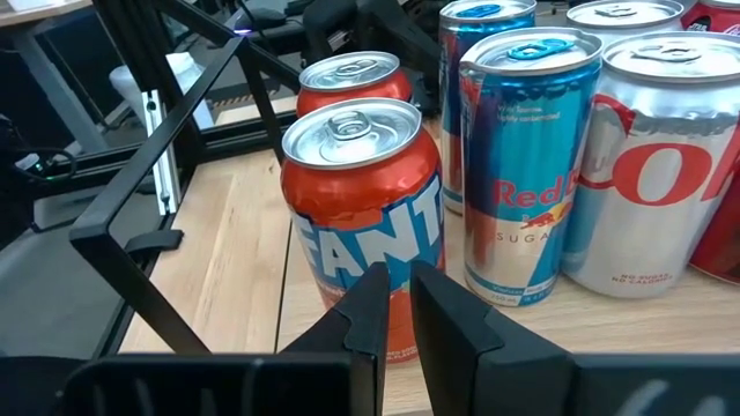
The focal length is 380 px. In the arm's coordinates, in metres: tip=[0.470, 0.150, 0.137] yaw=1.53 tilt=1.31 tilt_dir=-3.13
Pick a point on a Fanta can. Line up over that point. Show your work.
Fanta can: at (364, 208)
Where the gripper would land: below the image
Error right in the image ~ -0.011 m
Error up in the image ~ 0.026 m
Image right, in the arm's axes = (cos(yaw), sin(yaw)) = (cos(1.53), sin(1.53)) = (0.041, 0.999)
Image up, in the arm's axes = (-sin(yaw), cos(yaw)) = (-0.999, 0.041)
Move = error right * image right + error up * image up = -0.011 * (0.041, 0.999) + 0.026 * (-0.999, 0.041) = (-0.026, -0.010) m
New position = tip + move = (0.470, 0.150) + (-0.026, -0.010) = (0.444, 0.140) m
Distance to move = sqrt((-0.026)**2 + (-0.010)**2) = 0.028 m
Lined up before the move (within 0.02 m)? 0.028 >= 0.02, so no
